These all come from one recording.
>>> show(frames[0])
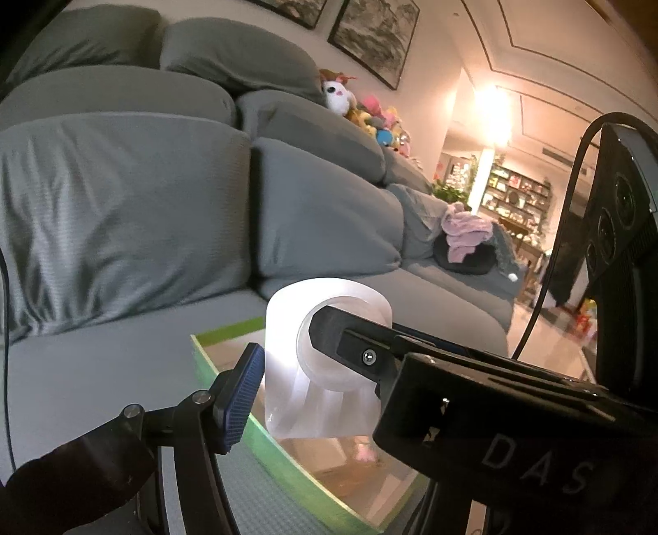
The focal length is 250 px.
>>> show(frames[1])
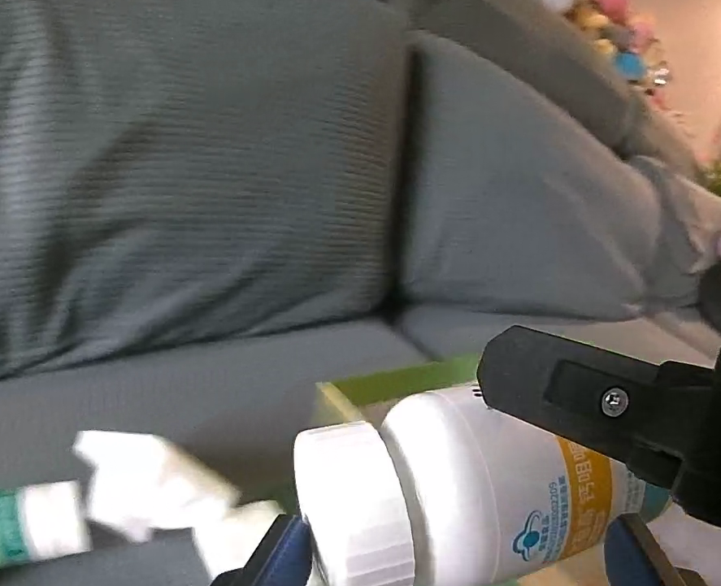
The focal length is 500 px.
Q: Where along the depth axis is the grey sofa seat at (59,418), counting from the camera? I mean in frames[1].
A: 29.8 cm
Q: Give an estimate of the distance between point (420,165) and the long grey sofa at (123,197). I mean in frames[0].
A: 154.5 cm
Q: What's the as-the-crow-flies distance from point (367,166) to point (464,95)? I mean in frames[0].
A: 319.8 cm
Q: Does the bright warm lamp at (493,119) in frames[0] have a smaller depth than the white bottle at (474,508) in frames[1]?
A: nope
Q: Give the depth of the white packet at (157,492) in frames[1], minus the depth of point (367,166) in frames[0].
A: -72.5 cm
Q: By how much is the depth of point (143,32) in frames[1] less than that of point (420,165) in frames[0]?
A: 108.9 cm
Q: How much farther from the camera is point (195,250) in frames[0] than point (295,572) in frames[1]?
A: 30.0 cm
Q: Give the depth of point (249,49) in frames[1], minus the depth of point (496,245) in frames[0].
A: -76.5 cm
